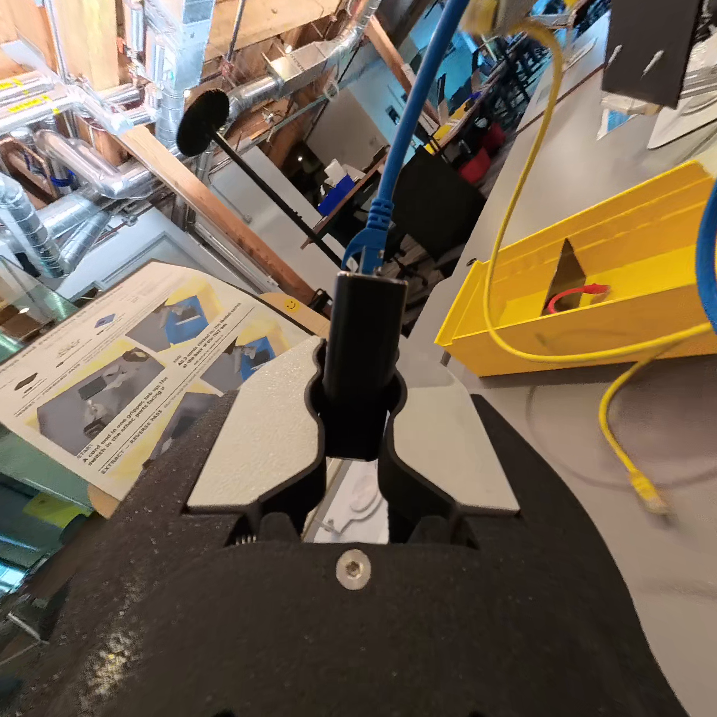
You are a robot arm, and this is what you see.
Say which is nearer to the lens: the spot at column 168, row 401 or the spot at column 219, row 203.
The spot at column 168, row 401.
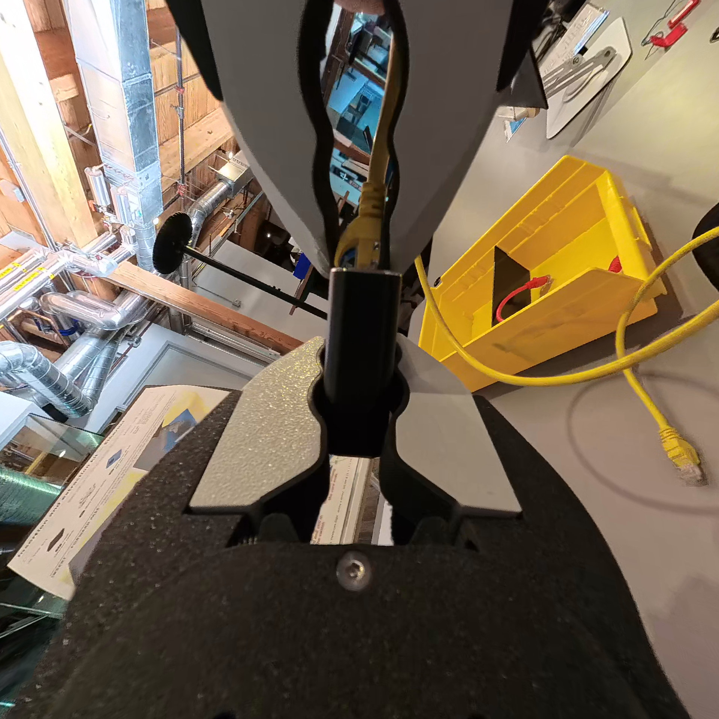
Say which is nearer to the lens: the spot at column 131, row 52 or the spot at column 62, row 209.
The spot at column 131, row 52.
